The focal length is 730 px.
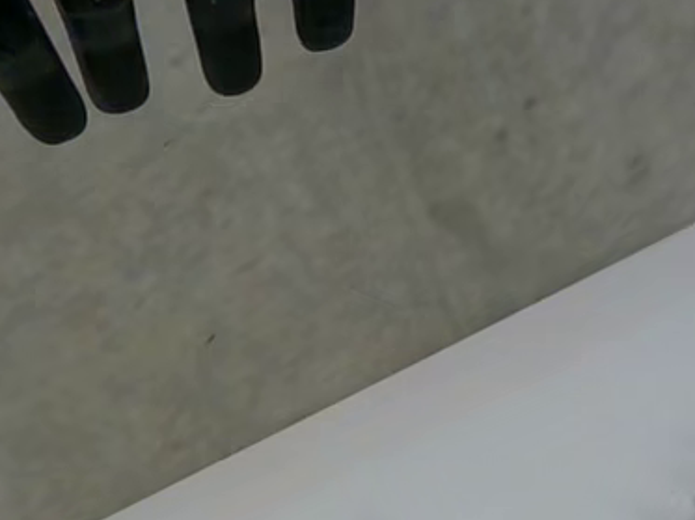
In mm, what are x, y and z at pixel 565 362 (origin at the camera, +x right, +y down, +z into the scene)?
(148, 70, 493)

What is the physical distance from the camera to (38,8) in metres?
0.586

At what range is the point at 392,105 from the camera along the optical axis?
0.643 meters

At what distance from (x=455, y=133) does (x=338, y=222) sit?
0.131 metres

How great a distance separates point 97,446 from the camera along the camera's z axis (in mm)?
604

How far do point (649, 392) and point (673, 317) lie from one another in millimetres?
105

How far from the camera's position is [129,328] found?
1.990ft

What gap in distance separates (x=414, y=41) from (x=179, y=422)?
1.257 feet

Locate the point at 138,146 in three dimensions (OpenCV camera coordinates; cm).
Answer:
(-17.0, -9.2, 60.3)

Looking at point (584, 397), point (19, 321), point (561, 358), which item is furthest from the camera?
point (19, 321)

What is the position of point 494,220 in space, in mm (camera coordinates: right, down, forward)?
(133, -34, 665)

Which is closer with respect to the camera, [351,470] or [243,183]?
[351,470]

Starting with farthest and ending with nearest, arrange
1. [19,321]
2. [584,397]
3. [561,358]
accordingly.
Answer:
[19,321] → [561,358] → [584,397]

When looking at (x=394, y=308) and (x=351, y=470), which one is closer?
(x=351, y=470)

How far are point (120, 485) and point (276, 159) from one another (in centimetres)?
30.7

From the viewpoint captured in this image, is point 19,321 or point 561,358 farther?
point 19,321

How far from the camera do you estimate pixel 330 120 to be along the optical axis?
0.633 meters

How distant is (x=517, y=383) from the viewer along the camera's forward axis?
19.40 inches

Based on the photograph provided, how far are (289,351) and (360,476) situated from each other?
0.641 feet

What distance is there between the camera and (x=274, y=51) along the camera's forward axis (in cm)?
62.1

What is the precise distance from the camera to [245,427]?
626mm

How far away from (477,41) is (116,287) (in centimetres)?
37.6

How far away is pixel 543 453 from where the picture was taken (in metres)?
0.381
